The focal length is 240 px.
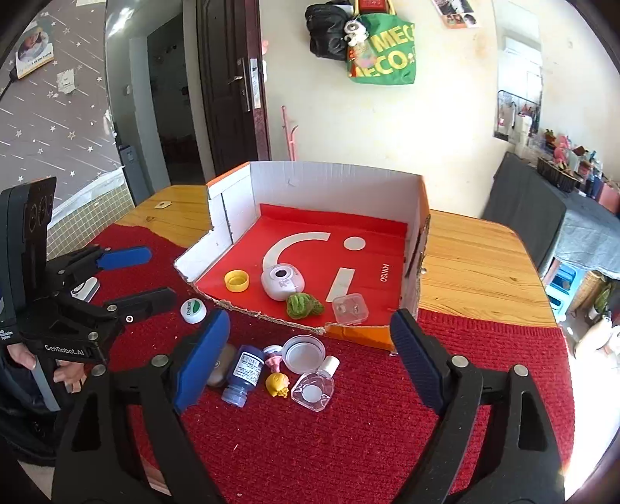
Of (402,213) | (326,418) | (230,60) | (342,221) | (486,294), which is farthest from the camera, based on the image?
(230,60)

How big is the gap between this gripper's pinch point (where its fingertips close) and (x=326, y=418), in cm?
11.6

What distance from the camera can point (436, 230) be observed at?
1.271 ft

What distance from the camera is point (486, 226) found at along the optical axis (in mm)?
390

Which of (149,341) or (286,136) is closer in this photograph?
(149,341)

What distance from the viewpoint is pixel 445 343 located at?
209mm

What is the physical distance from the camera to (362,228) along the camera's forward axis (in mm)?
373

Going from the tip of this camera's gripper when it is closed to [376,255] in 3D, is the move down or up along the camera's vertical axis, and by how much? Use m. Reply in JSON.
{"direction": "up", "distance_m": 0.025}

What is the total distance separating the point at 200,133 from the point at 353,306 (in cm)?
187.3

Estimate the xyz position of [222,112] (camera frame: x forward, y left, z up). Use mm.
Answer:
(1150, 490, 771)

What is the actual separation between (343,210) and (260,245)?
0.141m

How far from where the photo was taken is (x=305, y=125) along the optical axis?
1277 mm

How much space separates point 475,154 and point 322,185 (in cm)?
114.6

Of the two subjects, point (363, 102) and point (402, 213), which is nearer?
point (402, 213)

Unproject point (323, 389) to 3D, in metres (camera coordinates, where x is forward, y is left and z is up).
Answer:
(0.181, -0.013, -0.123)

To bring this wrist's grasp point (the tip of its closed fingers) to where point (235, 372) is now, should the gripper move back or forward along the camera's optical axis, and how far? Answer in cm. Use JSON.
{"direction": "forward", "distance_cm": 5.1}

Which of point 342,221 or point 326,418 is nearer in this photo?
point 326,418

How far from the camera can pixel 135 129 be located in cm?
183.5

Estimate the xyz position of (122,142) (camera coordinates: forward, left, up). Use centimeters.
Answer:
(201.4, 223.5, 126.1)

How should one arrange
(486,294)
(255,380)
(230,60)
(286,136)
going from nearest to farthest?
(255,380), (486,294), (230,60), (286,136)

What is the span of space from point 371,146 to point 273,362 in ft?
4.185

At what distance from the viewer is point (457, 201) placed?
3.873ft

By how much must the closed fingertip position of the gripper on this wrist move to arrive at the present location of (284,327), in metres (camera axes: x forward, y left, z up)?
(0.118, 0.027, -0.050)

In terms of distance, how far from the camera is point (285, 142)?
4.533ft

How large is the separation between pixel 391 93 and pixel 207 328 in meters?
1.307

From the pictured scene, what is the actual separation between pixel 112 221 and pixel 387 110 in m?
1.517

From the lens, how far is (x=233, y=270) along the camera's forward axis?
319mm
